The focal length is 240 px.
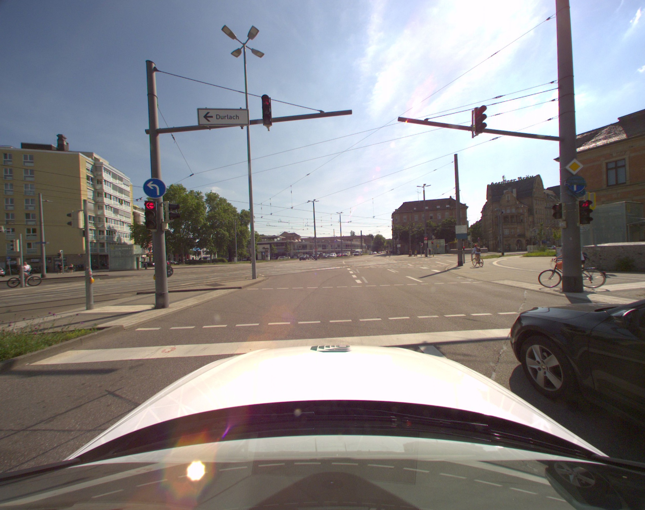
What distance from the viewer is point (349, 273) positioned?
18.3 metres

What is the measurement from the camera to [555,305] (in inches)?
106

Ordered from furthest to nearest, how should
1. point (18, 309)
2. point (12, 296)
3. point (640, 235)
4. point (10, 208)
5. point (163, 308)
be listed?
point (10, 208)
point (640, 235)
point (12, 296)
point (18, 309)
point (163, 308)

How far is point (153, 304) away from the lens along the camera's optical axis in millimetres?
8106

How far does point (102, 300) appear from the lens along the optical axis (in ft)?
31.9

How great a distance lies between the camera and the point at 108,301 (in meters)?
9.22

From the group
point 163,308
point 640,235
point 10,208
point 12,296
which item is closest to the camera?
point 163,308

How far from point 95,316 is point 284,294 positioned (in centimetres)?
552

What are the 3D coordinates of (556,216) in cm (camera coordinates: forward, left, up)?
(855, -814, 129)

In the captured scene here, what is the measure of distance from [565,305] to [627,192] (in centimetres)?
3352

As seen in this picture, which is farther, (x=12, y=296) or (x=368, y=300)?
(x=12, y=296)

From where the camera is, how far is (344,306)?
6.91 m

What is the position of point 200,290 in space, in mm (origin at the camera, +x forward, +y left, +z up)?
(11000, 5783, -1655)

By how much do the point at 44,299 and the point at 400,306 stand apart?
14.7 meters

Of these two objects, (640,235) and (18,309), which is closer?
(18,309)

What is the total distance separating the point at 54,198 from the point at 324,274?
60.1 meters

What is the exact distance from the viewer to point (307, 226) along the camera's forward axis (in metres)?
33.0

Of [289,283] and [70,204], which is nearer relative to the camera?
[289,283]

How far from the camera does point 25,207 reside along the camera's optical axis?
44899 mm

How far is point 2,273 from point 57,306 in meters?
47.5

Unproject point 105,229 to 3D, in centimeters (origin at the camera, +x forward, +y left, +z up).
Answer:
(5191, 4774, 508)

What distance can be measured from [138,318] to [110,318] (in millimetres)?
983

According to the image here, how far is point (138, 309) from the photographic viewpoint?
7.28 meters
